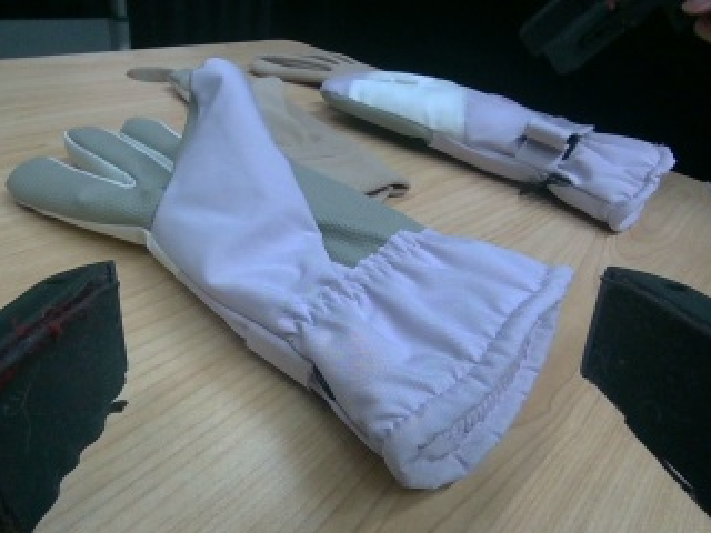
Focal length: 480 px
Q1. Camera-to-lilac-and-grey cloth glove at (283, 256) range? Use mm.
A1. The range from the camera to the lilac-and-grey cloth glove at (283, 256) is 178 millimetres.

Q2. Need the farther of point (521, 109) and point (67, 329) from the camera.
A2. Between point (521, 109) and point (67, 329), the object deeper in the scene is point (521, 109).

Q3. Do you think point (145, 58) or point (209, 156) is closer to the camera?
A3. Point (145, 58) and point (209, 156) differ in depth, and the closer of them is point (209, 156).

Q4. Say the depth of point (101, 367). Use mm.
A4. The camera sees point (101, 367) at a depth of 73 millimetres.

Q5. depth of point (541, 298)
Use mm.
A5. Looking through the camera, point (541, 298) is about 170 millimetres away.

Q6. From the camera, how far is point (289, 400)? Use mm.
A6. Point (289, 400) has a depth from the camera of 158 millimetres.

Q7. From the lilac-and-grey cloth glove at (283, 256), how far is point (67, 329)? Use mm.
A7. Going straight from the lilac-and-grey cloth glove at (283, 256) to point (67, 329) covers 115 millimetres.

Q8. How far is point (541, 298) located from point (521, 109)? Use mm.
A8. The distance separating point (541, 298) and point (521, 109) is roughly 211 millimetres.

